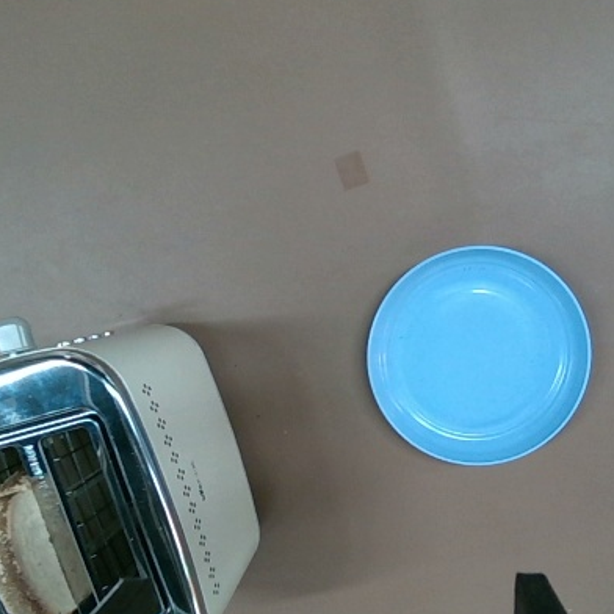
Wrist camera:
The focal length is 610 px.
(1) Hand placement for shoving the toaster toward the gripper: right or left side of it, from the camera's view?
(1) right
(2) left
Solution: 2
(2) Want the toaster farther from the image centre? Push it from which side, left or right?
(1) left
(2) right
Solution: 2
